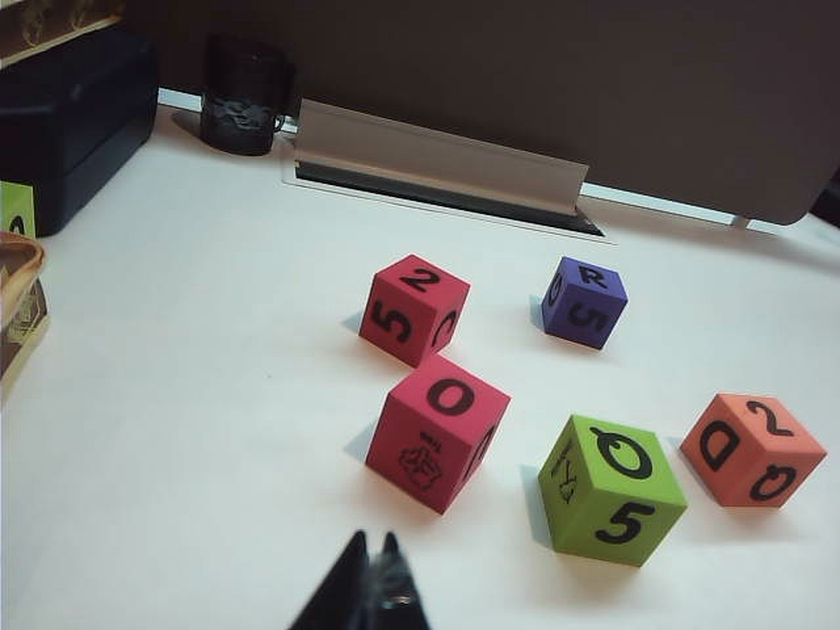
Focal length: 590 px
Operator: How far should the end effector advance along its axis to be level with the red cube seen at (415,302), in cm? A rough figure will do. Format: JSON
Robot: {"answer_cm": 27}
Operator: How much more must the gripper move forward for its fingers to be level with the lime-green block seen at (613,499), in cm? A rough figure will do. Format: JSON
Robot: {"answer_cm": 14}
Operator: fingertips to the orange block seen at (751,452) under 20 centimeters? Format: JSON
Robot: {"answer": false}
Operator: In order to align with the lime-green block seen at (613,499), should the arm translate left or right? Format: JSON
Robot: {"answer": "right"}
